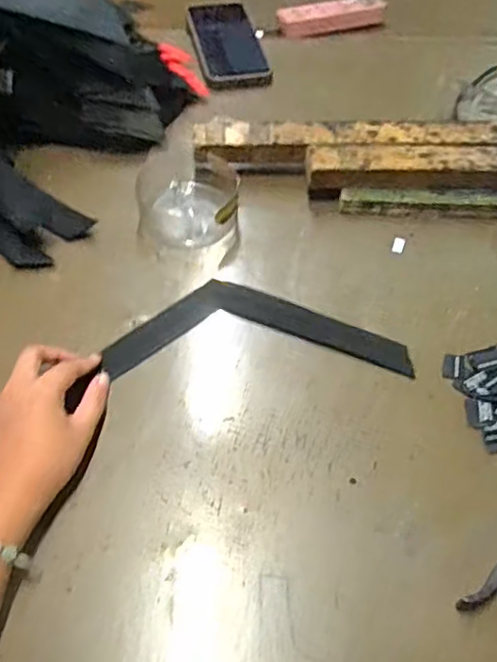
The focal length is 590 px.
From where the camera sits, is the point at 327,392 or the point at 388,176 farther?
the point at 388,176

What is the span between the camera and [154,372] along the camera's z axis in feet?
1.612

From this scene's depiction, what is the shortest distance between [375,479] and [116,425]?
0.208 meters

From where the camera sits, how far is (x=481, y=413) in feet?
1.549

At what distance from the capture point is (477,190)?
614mm

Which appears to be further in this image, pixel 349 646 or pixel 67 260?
pixel 67 260

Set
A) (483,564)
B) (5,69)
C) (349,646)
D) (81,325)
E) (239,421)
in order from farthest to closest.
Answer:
1. (5,69)
2. (81,325)
3. (239,421)
4. (483,564)
5. (349,646)

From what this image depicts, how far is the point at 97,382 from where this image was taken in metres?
0.475

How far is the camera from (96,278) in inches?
21.94

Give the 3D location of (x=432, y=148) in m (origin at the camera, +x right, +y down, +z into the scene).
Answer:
(0.187, -0.180, 0.619)

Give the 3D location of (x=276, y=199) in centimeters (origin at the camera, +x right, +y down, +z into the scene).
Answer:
(3.0, -13.2, 63.2)

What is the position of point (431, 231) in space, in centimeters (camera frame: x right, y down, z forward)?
(18.5, -9.6, 60.5)

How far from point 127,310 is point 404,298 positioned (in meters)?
0.255

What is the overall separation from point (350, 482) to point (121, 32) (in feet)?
1.681

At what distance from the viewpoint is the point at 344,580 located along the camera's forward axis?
0.391 m

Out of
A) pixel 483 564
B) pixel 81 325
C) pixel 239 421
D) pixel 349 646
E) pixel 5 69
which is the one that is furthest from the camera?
pixel 5 69

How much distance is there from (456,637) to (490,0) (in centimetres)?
109.8

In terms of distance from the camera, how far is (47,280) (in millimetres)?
554

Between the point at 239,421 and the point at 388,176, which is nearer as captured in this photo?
the point at 239,421

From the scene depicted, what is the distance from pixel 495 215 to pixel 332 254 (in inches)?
6.93

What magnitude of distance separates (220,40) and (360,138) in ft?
0.933

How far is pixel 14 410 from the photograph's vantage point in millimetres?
408

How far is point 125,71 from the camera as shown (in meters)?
0.660
